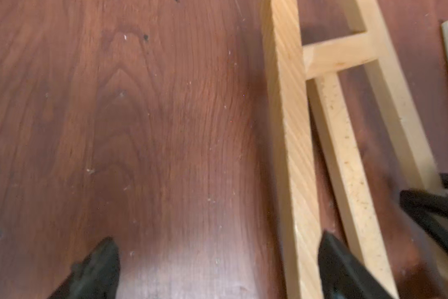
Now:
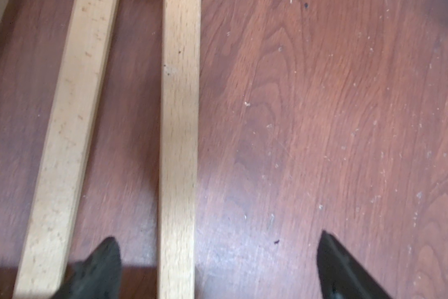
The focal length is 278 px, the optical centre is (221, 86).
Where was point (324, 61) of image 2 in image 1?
[180, 95]
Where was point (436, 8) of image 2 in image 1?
hidden
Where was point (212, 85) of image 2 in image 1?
[32, 168]
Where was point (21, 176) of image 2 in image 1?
out of view
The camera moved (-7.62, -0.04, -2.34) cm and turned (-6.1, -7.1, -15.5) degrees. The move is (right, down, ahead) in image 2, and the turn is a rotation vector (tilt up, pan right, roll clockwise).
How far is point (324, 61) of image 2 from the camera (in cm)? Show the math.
Match in image 1: (180, 95)
Lens distortion: small
Corrected for the turn = (180, 95) rotated by (6.1, 7.1, 15.5) degrees = (217, 59)
Disparity in x = 217 − 324 = -107 px
Pixels from centre = 217 − 221 = -4 px
Depth = (focal length × move right − pixels from centre × move ahead) ÷ disparity = (278 × (-7.62) − (-4) × (-2.34)) ÷ (-107) = (-2118.36 − 9.36) ÷ (-107) = -2127.72 ÷ (-107) = 19.9 cm
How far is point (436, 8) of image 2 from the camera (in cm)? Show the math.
Match in image 1: hidden, so can't triangulate
Depth ≈ 23.1 cm
